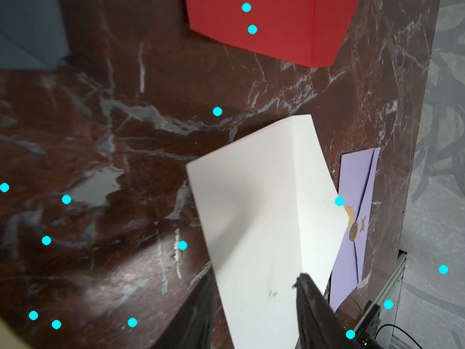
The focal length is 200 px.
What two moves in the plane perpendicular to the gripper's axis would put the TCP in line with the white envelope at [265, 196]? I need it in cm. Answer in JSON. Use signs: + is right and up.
{"right_cm": 0.8, "up_cm": 0.2}

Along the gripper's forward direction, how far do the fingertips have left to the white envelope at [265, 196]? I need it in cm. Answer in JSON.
{"answer_cm": 7.0}

